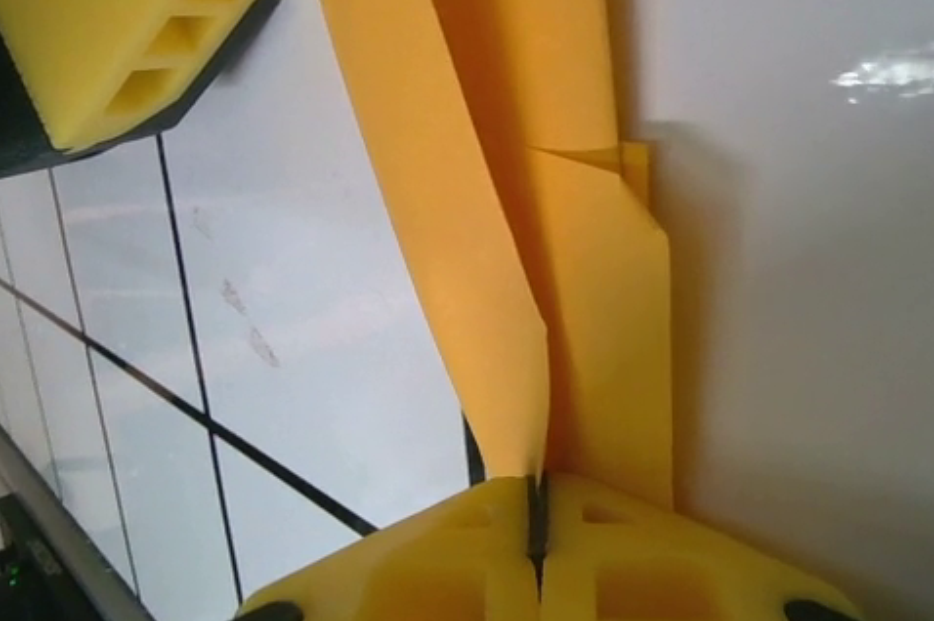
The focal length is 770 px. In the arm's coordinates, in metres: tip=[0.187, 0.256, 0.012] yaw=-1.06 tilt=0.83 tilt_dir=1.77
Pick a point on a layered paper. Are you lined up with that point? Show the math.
Layered paper: pixel (485, 110)
Going straight down, the gripper lands at: (566, 504)
Offset right in the picture ~ -0.004 m
Offset up in the picture ~ 0.049 m
Picture right, in the arm's axes = (cos(yaw), sin(yaw)) = (cos(-1.06), sin(-1.06)) = (0.489, -0.872)
Picture up, in the arm's axes = (-sin(yaw), cos(yaw)) = (0.872, 0.489)
Move = offset right * picture right + offset up * picture up = -0.004 * (0.489, -0.872) + 0.049 * (0.872, 0.489) = (0.041, 0.027) m
Target = tip + move = (0.187, 0.256) + (0.041, 0.027) = (0.228, 0.283) m
Distance to move = sqrt(0.041**2 + 0.027**2) = 0.049 m
Lined up (within 0.02 m)? 0.049 >= 0.02, so no
